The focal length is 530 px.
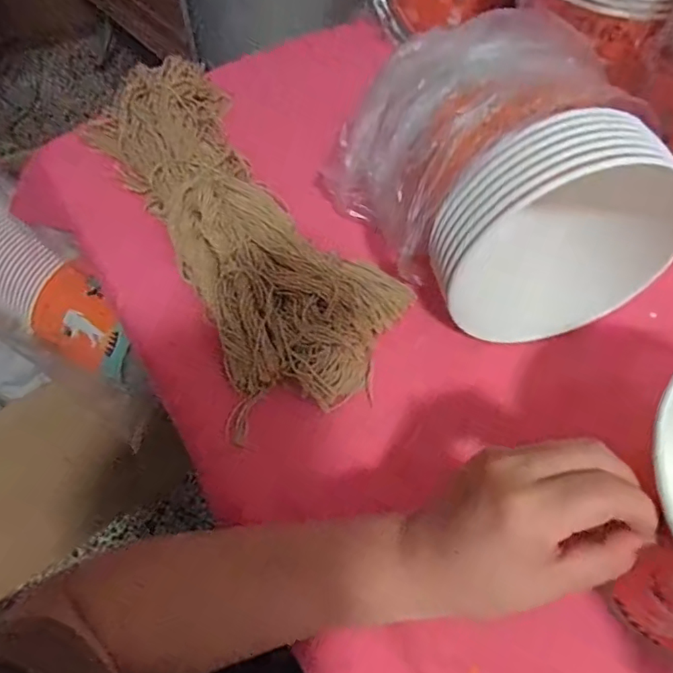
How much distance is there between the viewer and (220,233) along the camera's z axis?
0.44m

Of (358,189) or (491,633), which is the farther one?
(358,189)

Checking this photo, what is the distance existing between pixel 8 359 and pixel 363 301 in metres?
0.81

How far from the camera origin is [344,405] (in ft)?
1.27

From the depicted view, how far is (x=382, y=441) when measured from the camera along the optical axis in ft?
1.26

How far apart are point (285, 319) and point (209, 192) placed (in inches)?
5.59

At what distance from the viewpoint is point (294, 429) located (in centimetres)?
37.8

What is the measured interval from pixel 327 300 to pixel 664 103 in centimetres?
31.6

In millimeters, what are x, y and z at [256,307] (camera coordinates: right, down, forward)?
(-60, -22, 396)

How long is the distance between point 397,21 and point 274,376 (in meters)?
0.49

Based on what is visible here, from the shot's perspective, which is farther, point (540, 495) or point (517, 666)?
point (517, 666)

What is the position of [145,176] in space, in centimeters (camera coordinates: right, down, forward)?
(-17.3, -14.4, 48.0)

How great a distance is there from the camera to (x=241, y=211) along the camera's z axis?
439mm

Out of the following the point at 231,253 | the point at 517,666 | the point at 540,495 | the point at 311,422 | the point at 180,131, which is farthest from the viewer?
the point at 180,131

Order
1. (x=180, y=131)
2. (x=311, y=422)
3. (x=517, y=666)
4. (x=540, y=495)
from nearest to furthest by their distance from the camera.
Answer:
(x=540, y=495) → (x=517, y=666) → (x=311, y=422) → (x=180, y=131)

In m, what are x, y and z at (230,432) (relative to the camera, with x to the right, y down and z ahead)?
(-0.077, 0.070, 0.386)

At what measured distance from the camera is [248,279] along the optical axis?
1.343ft

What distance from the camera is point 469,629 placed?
314mm

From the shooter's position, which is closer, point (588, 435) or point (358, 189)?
point (588, 435)

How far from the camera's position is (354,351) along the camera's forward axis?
38.4cm

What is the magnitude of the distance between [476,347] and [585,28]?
294mm

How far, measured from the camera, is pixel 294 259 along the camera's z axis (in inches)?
16.49
